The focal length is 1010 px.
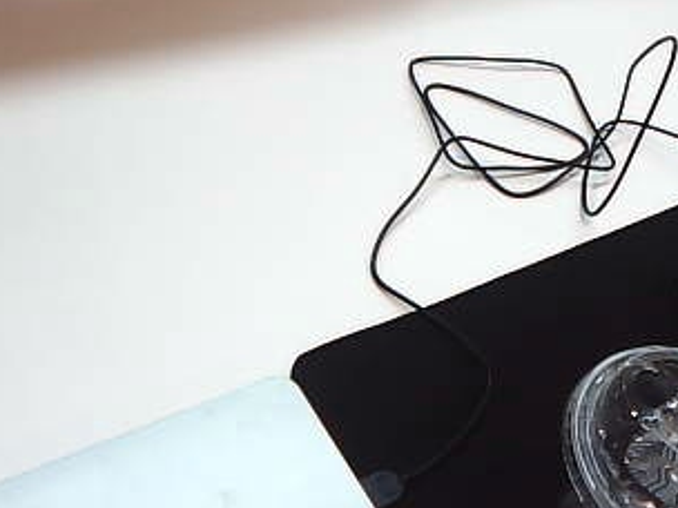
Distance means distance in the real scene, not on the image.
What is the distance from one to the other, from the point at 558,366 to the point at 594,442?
0.530 ft

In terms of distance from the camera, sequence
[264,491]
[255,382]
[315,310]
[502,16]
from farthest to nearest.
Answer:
1. [502,16]
2. [315,310]
3. [255,382]
4. [264,491]

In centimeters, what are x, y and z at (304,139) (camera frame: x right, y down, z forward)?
(-2.1, -7.0, 61.0)

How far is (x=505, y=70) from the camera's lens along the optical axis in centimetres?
69.8

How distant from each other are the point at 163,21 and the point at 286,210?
18.7 cm

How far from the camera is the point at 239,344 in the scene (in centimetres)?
49.8

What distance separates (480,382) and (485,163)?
17.4 centimetres

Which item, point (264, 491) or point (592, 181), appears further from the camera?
point (592, 181)

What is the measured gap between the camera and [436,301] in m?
0.53

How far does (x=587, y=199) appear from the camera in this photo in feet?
2.02

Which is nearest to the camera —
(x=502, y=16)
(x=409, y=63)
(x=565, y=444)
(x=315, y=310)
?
(x=565, y=444)

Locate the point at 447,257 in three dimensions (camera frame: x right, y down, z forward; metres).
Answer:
(0.060, 0.002, 0.560)

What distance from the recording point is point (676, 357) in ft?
1.25

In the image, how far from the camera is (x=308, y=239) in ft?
1.81

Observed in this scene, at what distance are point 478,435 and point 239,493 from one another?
0.389 ft

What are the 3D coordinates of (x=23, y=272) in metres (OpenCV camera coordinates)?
(-0.154, 0.009, 0.508)

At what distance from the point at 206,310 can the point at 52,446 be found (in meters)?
0.10

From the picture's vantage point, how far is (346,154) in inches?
23.90

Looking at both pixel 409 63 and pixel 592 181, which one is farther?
pixel 409 63

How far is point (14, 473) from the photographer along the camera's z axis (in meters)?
0.44

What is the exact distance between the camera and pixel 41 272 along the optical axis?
0.51 m

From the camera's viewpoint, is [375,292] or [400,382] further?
[375,292]

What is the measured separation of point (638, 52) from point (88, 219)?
1.414 ft
